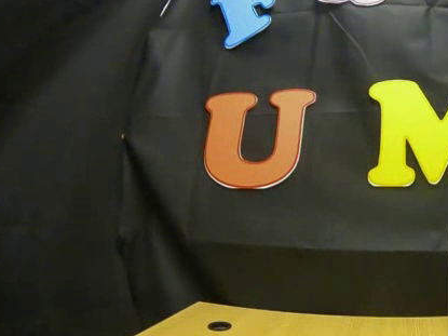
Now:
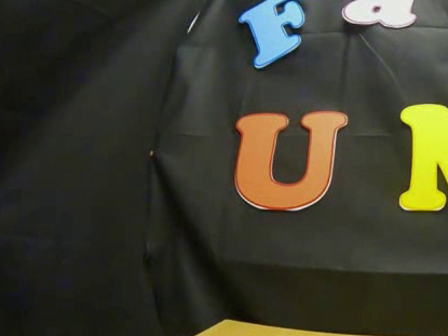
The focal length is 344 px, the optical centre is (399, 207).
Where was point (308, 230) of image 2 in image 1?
[276, 209]
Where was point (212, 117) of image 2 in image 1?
[182, 98]
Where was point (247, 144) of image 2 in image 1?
[216, 123]
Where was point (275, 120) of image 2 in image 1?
[244, 99]
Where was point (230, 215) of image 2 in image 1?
[199, 195]
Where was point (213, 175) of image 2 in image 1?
[182, 156]
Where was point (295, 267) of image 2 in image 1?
[264, 246]
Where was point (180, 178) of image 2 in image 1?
[151, 161]
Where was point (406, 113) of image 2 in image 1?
[375, 90]
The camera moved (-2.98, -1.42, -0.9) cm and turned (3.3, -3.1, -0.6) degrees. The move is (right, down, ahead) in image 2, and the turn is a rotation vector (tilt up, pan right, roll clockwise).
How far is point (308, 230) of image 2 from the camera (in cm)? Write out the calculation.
Match in image 1: (276, 209)
Lens distortion: too large to triangulate
Estimated depth ≈ 77.0 cm
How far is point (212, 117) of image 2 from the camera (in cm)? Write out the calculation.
Match in image 1: (182, 98)
Lens distortion: too large to triangulate
Estimated depth ≈ 78.8 cm
